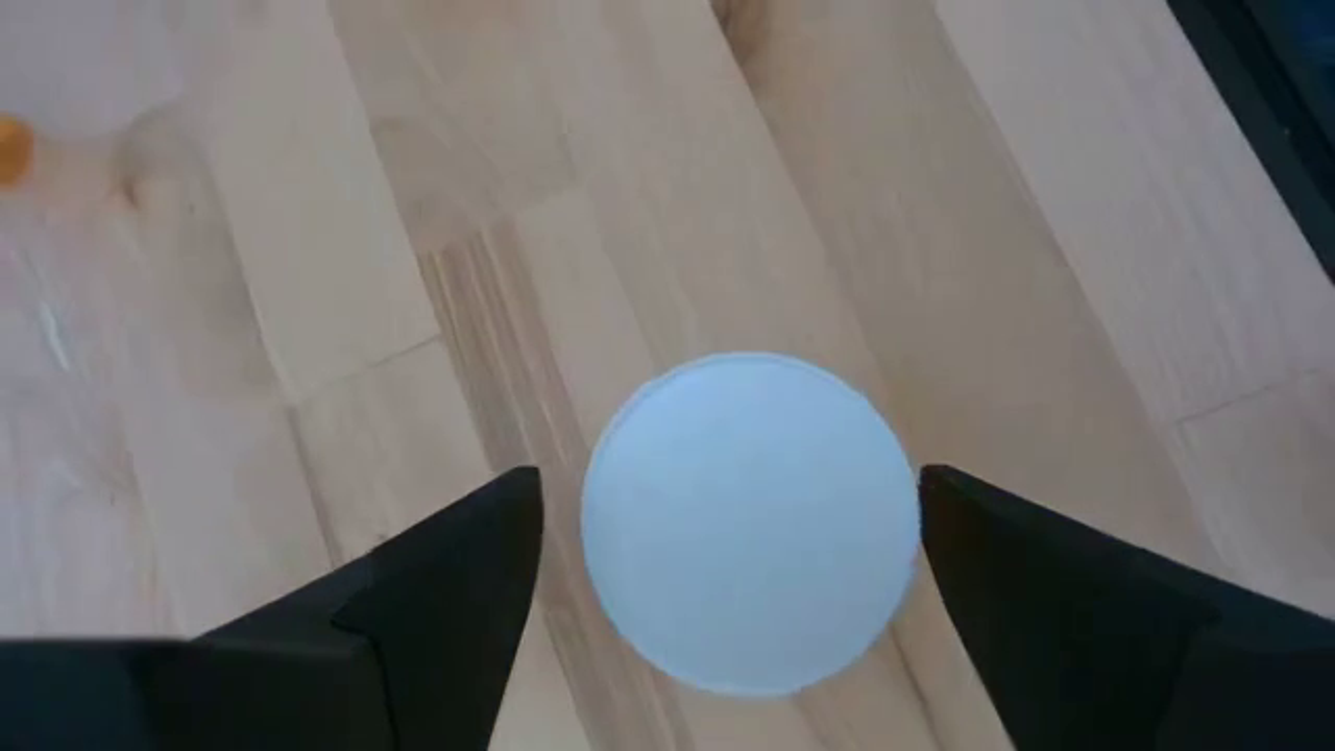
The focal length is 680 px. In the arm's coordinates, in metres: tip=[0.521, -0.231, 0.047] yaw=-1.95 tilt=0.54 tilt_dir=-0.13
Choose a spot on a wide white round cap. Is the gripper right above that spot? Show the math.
Wide white round cap: at (749, 518)
Where the gripper would land: (735, 499)
Offset right in the image ≈ 0.003 m
Offset up in the image ≈ -0.003 m
Image right, in the arm's axes = (cos(yaw), sin(yaw)) = (cos(-1.95), sin(-1.95)) = (-0.370, -0.929)
Image up, in the arm's axes = (-sin(yaw), cos(yaw)) = (0.929, -0.370)
Move = offset right × image right + offset up × image up = 0.003 × (-0.370, -0.929) + (-0.003) × (0.929, -0.370) = (-0.004, -0.002) m
Target = tip + move = (0.521, -0.231) + (-0.004, -0.002) = (0.517, -0.233) m
Length of the move = √((-0.004)² + (-0.002)²) = 0.004 m
Lined up (within 0.02 m)? 0.004 < 0.02, so yes
